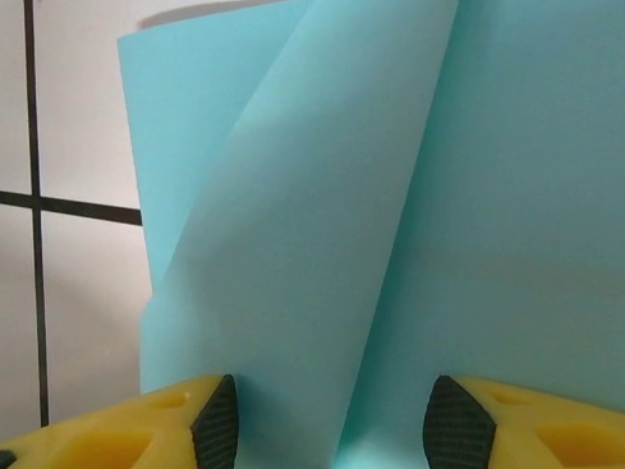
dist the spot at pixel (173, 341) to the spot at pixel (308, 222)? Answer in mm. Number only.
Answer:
42
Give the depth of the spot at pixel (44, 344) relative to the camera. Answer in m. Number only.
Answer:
0.136
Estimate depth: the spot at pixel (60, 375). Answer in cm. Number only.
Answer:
13.5
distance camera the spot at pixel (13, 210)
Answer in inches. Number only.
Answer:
5.3
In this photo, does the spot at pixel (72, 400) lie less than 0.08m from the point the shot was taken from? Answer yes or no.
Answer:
no
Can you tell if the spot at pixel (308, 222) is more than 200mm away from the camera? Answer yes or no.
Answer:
no
